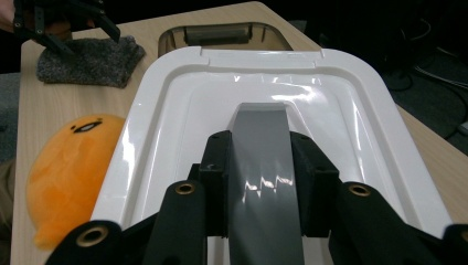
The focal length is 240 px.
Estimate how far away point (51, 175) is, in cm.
21.4
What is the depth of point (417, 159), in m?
0.114
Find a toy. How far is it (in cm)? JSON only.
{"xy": [68, 168], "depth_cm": 21.4}
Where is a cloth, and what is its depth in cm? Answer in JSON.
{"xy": [102, 65], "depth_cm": 42.5}
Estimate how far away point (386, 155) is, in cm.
12.1
